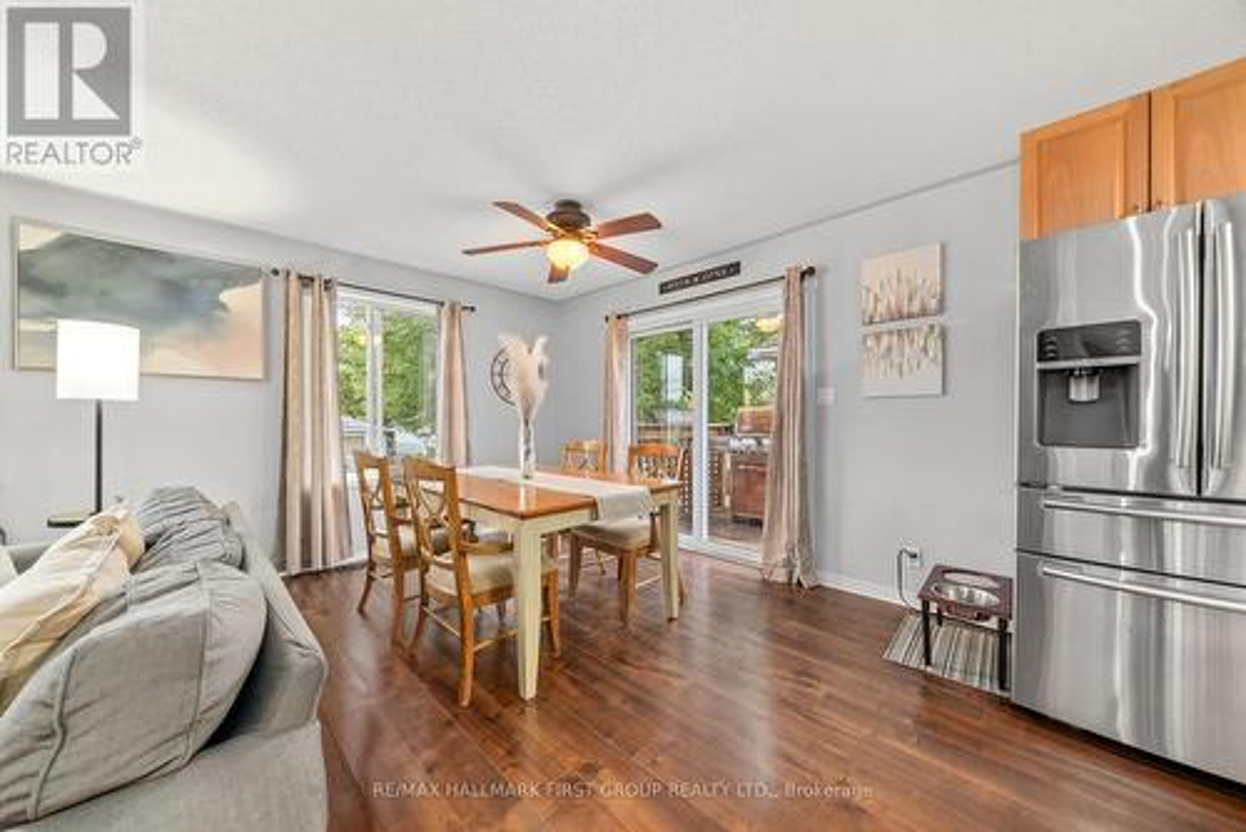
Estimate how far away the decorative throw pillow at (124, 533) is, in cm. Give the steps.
Opposite edges: (94, 514), (138, 562)
Actual size ≈ 17.3 cm
Apparent size = √((138 - 94)² + (562 - 514)²) = 65 px
Focal length ≈ 500 px
Depth = focal length × actual size / apparent size = 500 × 17.3 / 65 = 133.1 cm
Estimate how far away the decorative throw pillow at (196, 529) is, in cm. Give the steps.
Opposite edges: (141, 531), (238, 532)
Actual size ≈ 29.5 cm
Apparent size = √((238 - 141)² + (532 - 531)²) = 97 px
Depth = focal length × actual size / apparent size = 500 × 29.5 / 97 = 152.1 cm
